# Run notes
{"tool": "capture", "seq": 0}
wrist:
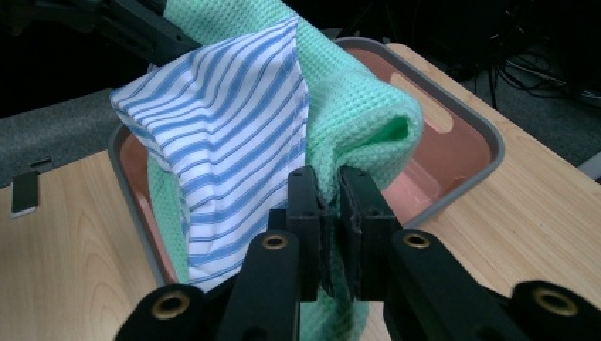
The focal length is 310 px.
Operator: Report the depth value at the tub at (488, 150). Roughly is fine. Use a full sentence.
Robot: Relative to the camera, the tub at (488, 150) sits at a depth of 25 centimeters.
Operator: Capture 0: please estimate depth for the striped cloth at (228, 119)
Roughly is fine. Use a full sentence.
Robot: The distance between the lens and the striped cloth at (228, 119) is 14 centimeters.
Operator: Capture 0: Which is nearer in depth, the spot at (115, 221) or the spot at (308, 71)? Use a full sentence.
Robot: Between the spot at (115, 221) and the spot at (308, 71), the one that comes first in depth is the spot at (308, 71).
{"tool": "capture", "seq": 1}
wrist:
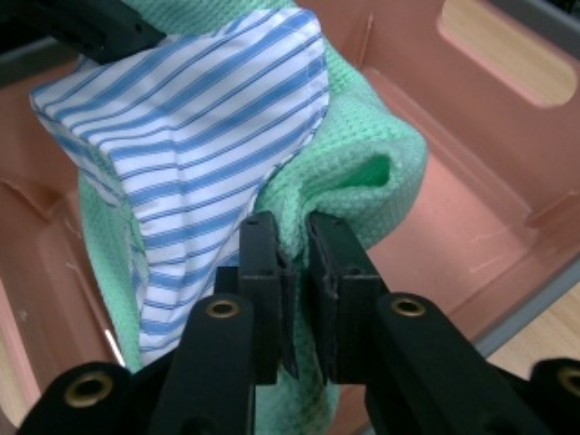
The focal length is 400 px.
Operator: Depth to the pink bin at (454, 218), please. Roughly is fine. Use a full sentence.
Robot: The z-distance from the camera to the pink bin at (454, 218) is 23 centimeters.
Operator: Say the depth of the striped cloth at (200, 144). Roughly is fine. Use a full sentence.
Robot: The range from the camera to the striped cloth at (200, 144) is 13 centimeters.
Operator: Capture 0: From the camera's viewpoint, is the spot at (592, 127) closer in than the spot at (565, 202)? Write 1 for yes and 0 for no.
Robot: 0
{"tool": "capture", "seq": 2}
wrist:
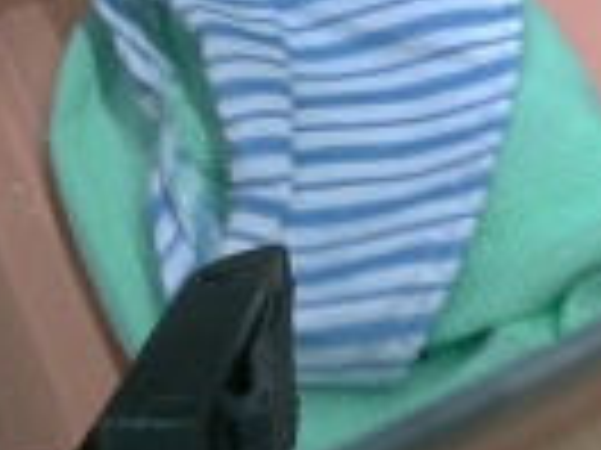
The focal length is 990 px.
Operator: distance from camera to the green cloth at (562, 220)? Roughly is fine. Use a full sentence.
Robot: The estimated depth of the green cloth at (562, 220) from the camera is 23 centimeters.
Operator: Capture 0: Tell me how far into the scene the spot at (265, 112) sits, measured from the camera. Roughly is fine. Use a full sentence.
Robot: The distance from the camera to the spot at (265, 112) is 13 centimeters.
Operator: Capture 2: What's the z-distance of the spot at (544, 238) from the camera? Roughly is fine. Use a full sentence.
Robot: The distance from the camera to the spot at (544, 238) is 22 centimeters.
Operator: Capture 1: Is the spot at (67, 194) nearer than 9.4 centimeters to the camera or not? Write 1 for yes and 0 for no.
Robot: 0
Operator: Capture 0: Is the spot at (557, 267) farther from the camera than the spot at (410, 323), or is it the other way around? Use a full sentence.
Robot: For the spot at (557, 267) versus the spot at (410, 323), the deeper object is the spot at (557, 267).
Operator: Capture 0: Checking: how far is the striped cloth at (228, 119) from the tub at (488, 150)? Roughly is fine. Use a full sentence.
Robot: From the striped cloth at (228, 119) to the tub at (488, 150) it is 22 centimeters.
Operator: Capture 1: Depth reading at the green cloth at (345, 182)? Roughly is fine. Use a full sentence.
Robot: Along the camera's viewing axis, the green cloth at (345, 182) is 12 centimeters out.
